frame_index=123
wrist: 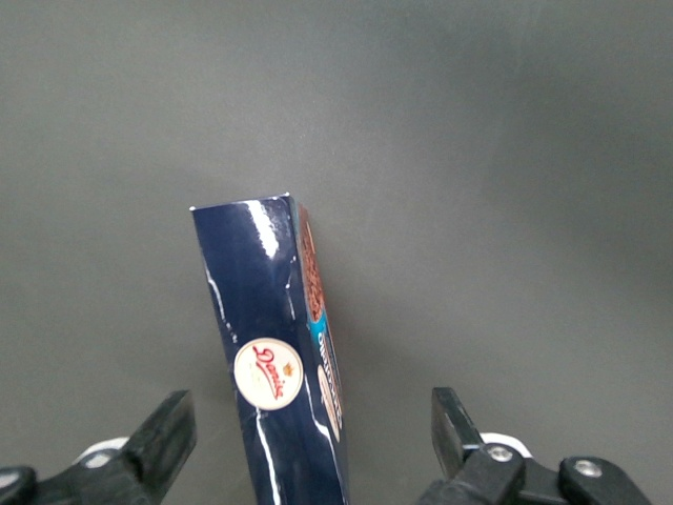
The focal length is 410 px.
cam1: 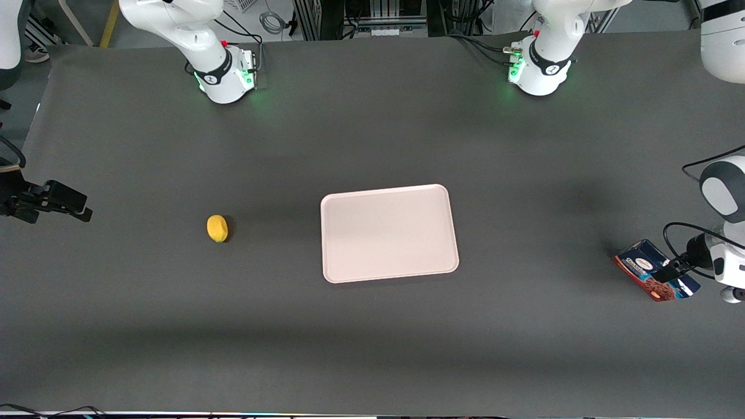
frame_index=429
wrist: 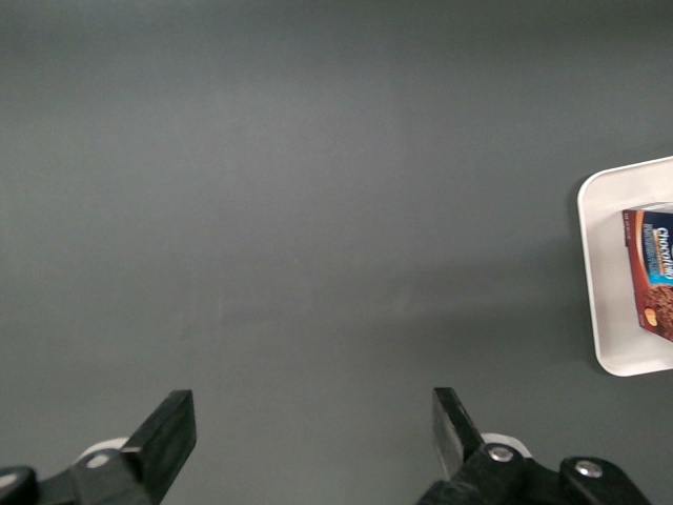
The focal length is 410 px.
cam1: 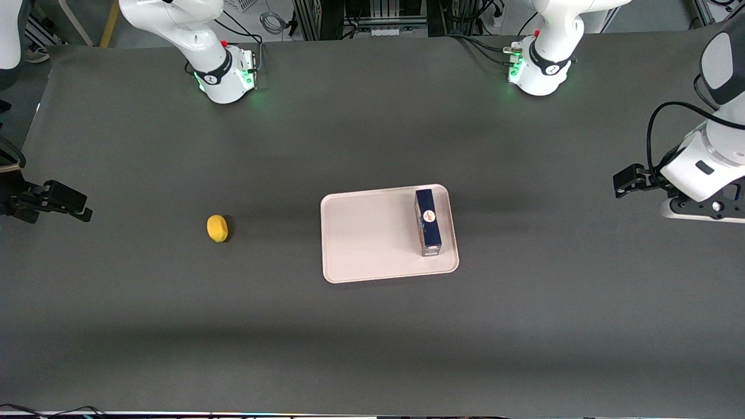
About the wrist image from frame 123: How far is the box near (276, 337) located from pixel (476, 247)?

About 175 millimetres

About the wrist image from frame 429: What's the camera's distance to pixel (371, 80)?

About 461 millimetres

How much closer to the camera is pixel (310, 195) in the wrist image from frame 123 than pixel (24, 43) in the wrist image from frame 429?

190 millimetres

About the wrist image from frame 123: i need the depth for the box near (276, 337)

About 174 millimetres

